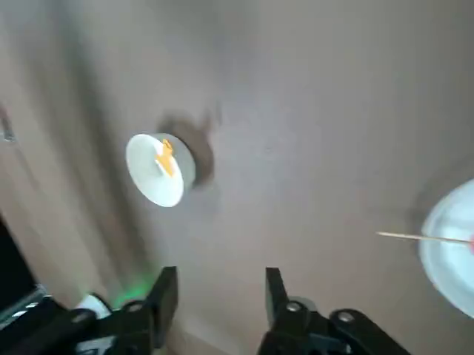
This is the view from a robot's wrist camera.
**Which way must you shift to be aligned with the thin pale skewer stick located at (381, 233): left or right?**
For the thin pale skewer stick located at (381, 233), it's right.

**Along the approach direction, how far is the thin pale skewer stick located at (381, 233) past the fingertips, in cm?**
16.7 cm in the pointing direction.

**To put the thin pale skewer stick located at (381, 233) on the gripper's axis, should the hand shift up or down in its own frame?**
In gripper coordinates, the vertical direction toward the thin pale skewer stick located at (381, 233) is down.

